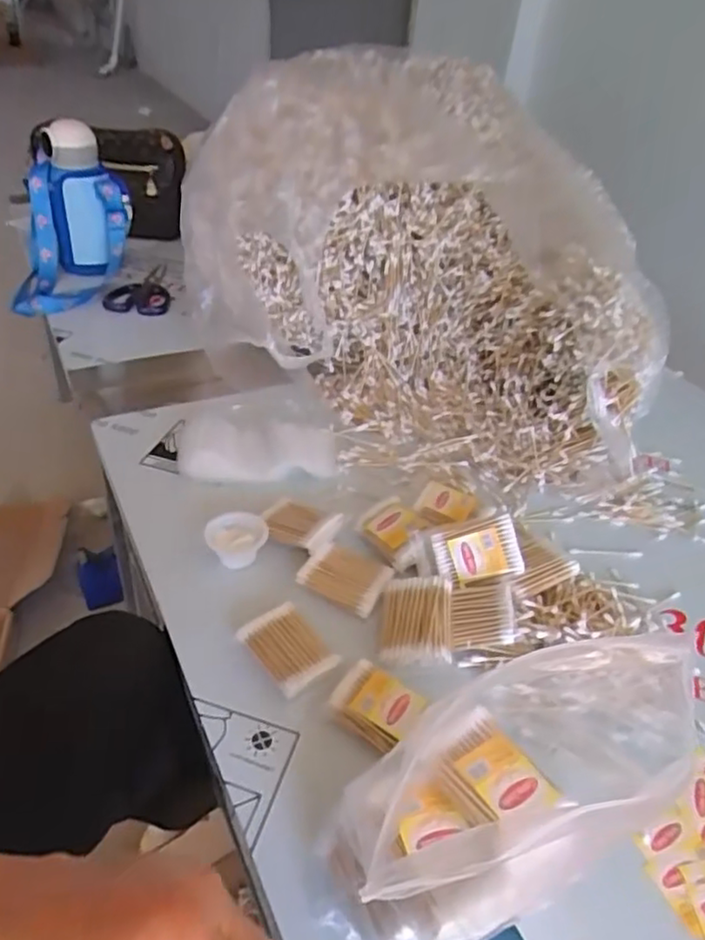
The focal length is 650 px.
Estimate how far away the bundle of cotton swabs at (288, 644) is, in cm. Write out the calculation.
Opposite edges: (259, 616), (314, 680)
Physical span ≈ 6.6 cm
Span in pixels = √((314 − 259)² + (680 − 616)²) = 84 px
Depth = focal length × physical span ÷ span in pixels = 650 × 6.6 ÷ 84 = 51.1 cm
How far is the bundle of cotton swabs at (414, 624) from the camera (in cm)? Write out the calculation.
Opposite edges: (414, 577), (414, 660)
Physical span ≈ 6.7 cm
Span in pixels = 660 − 577 = 83 px
Depth = focal length × physical span ÷ span in pixels = 650 × 6.7 ÷ 83 = 52.5 cm
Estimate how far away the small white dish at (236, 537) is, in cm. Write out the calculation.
Opposite edges: (203, 535), (268, 535)
Physical span ≈ 5.9 cm
Span in pixels = 268 − 203 = 65 px
Depth = focal length × physical span ÷ span in pixels = 650 × 5.9 ÷ 65 = 59.0 cm
